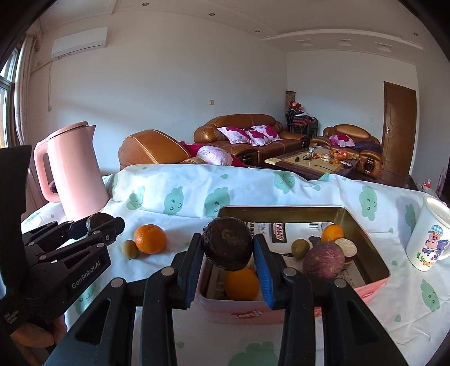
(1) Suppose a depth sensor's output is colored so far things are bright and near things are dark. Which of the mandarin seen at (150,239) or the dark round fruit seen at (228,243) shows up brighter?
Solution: the mandarin
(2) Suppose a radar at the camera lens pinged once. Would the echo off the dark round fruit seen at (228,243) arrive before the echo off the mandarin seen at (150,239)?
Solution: yes
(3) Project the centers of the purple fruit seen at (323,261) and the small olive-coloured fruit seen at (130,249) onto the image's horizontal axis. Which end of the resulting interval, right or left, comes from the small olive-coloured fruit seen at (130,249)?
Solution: left
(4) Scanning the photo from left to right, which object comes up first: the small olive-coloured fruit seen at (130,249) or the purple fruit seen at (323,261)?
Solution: the small olive-coloured fruit
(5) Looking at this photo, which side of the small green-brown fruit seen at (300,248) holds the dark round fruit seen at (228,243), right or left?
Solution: left
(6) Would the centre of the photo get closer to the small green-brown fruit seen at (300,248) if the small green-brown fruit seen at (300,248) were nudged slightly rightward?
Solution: no
